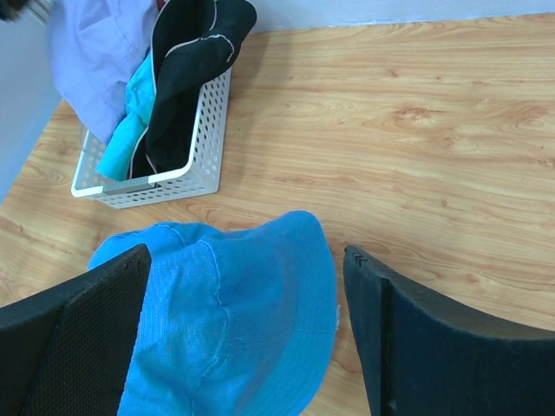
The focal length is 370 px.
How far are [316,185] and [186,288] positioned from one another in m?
0.29

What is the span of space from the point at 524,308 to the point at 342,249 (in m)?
0.18

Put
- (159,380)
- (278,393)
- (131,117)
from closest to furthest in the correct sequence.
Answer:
(159,380)
(278,393)
(131,117)

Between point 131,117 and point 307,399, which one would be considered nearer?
point 307,399

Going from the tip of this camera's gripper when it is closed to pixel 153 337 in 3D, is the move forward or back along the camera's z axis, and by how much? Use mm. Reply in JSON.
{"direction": "forward", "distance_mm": 49}

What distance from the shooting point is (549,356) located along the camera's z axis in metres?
0.05

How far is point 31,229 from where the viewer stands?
659mm

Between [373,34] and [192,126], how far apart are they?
0.29 meters

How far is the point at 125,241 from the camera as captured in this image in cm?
24.5

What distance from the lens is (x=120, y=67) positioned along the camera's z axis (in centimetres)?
48.1

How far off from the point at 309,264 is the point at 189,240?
101 millimetres

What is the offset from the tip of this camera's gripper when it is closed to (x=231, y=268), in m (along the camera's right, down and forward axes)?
(-0.016, 0.019, 0.082)

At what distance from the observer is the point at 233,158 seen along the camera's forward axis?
1.773 ft

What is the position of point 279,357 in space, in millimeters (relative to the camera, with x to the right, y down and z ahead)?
(1, 110, 273)

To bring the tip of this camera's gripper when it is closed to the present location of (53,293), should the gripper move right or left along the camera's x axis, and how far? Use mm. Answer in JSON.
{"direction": "left", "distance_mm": 45}

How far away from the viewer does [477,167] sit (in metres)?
0.41

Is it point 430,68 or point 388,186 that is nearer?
point 388,186

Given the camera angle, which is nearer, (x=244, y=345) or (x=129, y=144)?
(x=244, y=345)

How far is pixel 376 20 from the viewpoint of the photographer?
20.98 inches

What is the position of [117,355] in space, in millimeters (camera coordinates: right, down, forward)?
(-50, 46, 113)

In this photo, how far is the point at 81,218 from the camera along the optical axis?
617 mm

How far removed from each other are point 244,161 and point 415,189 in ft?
0.76

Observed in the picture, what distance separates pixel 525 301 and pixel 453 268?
0.209ft

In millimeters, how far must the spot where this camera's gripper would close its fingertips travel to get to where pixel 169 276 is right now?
82

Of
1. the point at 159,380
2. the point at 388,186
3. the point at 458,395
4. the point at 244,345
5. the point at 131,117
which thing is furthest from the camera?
the point at 131,117

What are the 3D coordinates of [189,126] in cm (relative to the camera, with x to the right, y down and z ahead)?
(-12.3, -11.3, 51.5)

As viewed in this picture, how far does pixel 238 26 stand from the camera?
50.3 centimetres
